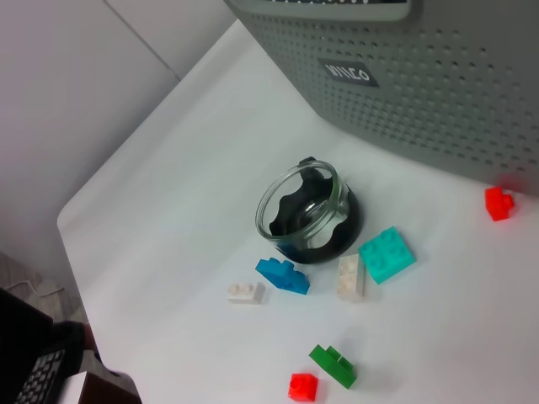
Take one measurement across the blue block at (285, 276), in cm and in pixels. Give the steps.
Real span ~ 4.1 cm
Opposite edges: (265, 259), (306, 294)
Apparent span = sqrt((306 - 265)**2 + (294 - 259)**2) = 54 px
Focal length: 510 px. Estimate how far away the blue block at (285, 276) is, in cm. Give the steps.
Distance from the camera = focal length * real span / apparent span = 510 * 4.1 / 54 = 38.7 cm
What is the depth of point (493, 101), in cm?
23.7
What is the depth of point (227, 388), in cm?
38.9
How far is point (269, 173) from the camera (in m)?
0.518
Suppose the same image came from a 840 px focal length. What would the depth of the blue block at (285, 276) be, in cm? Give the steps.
Distance from the camera = focal length * real span / apparent span = 840 * 4.1 / 54 = 63.8 cm
